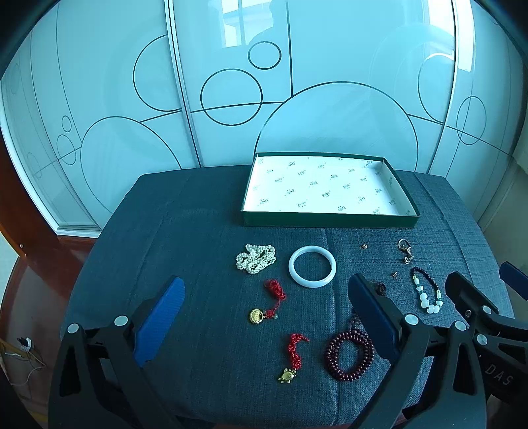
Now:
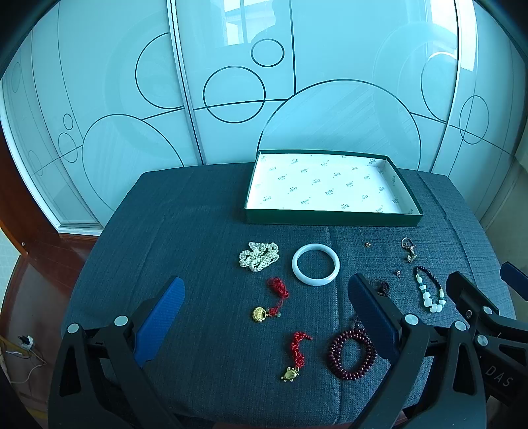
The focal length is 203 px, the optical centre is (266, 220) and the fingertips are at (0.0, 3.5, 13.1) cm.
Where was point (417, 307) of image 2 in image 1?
[415, 308]
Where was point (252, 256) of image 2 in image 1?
[249, 258]
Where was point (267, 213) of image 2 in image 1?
[264, 216]
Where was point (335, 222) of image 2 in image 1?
[332, 224]
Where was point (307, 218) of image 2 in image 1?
[304, 220]
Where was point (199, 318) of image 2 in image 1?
[198, 320]
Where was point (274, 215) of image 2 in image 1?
[271, 218]
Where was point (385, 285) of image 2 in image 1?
[382, 286]
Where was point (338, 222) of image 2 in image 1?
[335, 224]
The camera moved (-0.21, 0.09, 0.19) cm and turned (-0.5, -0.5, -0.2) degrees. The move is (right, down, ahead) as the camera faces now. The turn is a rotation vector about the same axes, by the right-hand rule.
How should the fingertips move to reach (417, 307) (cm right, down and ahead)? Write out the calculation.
Match in image 1: (415, 308)
Lens distortion: too large to triangulate
Estimated depth ≈ 21.4 cm
Right of the camera ≈ 22.1 cm
Down from the camera ≈ 12.7 cm
Offset = (right, down, depth) - fingertips = (22.1, 12.7, 21.4) - (0.0, 3.5, 13.1) = (22.1, 9.2, 8.3) cm
Is that point where the fingertips would close? no
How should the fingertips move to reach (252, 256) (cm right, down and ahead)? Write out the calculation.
Match in image 1: (249, 258)
Lens distortion: small
Without the rotation = (249, 258) rotated by (0.5, 0.5, 0.2) degrees = (251, 256)
Disparity in x = 251 - 252 = -1 px, too small to triangulate
Estimated depth ≈ 29.9 cm
Right of the camera = (x - centre x) × depth / focal length = (252 - 266) × 29.9 / 203 = -2.1 cm
Down from the camera = (y - centre y) × depth / focal length = (256 - 220) × 29.9 / 203 = 5.3 cm
Offset = (right, down, depth) - fingertips = (-2.1, 5.3, 29.9) - (0.0, 3.5, 13.1) = (-2.1, 1.8, 16.8) cm
Is that point where the fingertips would close? no
